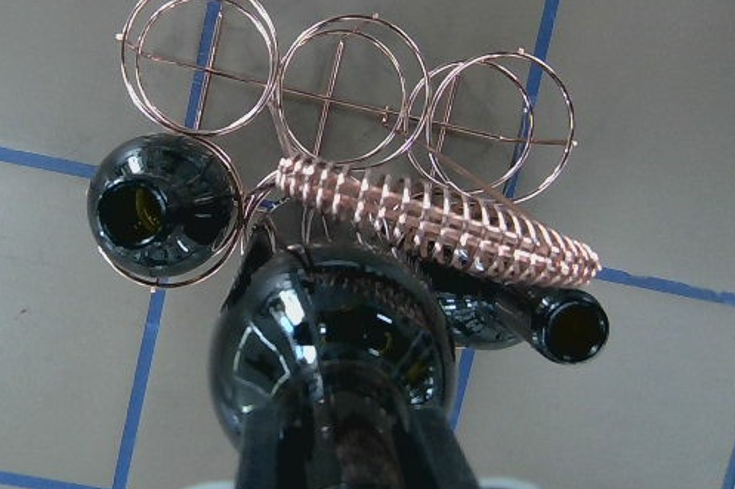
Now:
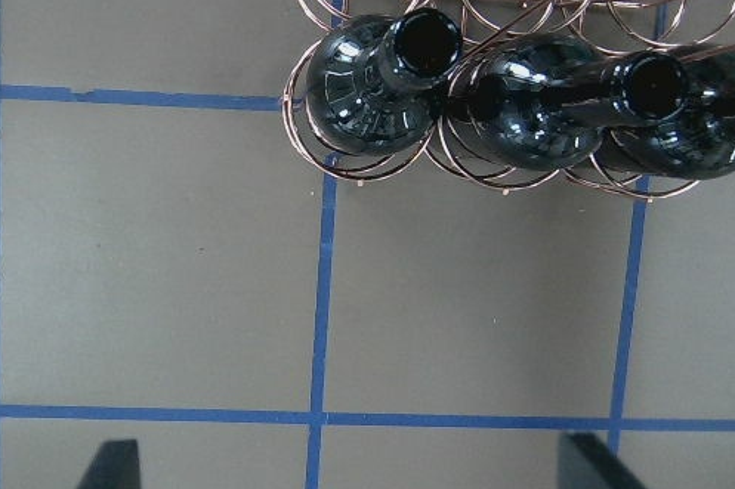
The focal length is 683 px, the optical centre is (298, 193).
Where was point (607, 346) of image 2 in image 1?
hidden
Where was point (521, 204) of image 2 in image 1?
hidden
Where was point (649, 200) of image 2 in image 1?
hidden
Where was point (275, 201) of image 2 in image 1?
[106, 274]
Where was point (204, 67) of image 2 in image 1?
[52, 129]
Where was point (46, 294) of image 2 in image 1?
out of view
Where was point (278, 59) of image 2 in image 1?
[129, 133]
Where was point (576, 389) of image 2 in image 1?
out of view
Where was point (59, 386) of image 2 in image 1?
out of view
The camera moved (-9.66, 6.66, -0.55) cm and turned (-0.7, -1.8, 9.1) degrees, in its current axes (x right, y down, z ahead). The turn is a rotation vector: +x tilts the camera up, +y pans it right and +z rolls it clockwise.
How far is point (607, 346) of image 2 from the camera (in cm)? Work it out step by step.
Match in image 1: hidden, so can't triangulate
Estimated depth ≈ 53.2 cm
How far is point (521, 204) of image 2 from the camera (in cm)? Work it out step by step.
Match in image 1: hidden, so can't triangulate
Estimated depth ≈ 51.5 cm
